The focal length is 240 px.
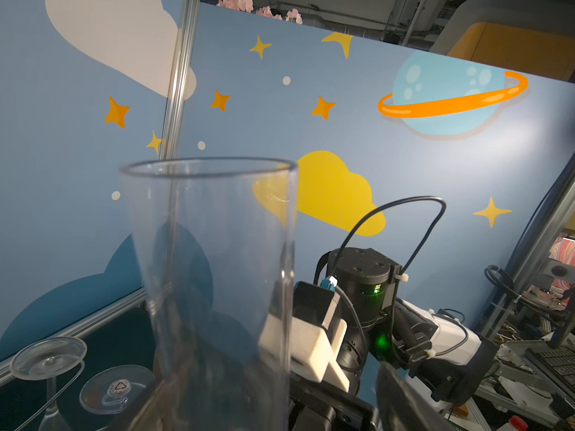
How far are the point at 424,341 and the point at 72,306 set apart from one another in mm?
804

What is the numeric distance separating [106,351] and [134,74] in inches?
27.45

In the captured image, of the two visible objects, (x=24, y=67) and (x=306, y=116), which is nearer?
(x=24, y=67)

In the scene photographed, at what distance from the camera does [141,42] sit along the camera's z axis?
0.60 m

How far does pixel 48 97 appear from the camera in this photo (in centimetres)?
44.3

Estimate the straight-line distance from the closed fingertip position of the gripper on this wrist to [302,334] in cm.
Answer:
4.6

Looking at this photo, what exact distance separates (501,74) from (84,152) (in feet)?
3.18

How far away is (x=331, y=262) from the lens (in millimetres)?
239

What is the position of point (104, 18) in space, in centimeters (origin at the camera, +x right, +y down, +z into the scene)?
(-37.5, -37.3, 51.1)

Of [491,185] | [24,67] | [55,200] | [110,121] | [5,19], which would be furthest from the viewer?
[491,185]

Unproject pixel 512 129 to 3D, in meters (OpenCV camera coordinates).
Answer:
(0.531, -0.186, 0.630)

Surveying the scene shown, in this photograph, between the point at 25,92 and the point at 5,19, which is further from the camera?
the point at 25,92

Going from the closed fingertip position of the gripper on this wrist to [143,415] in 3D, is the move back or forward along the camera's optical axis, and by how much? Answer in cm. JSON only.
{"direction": "back", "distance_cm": 2.5}

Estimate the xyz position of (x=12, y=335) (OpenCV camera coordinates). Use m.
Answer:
(-0.600, 0.241, 0.465)

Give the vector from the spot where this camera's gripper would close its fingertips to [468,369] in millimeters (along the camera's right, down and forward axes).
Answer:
(265, 146, 255)

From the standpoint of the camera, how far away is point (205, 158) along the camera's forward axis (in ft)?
2.55

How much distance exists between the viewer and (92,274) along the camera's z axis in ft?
2.07

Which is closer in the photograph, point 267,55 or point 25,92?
point 25,92

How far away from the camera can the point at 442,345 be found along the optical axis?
31.3 cm

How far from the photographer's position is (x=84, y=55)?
1.608ft

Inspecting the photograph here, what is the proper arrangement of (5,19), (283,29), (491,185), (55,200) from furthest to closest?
(283,29) > (491,185) > (55,200) > (5,19)

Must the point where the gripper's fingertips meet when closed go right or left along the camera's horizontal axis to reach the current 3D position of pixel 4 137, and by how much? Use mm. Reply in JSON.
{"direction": "left", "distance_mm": 473}

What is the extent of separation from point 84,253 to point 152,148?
12.92 inches

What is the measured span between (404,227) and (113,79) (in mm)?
800

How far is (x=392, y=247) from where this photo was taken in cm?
70.0

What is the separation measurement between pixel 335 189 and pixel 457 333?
449mm

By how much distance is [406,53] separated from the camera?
0.65m
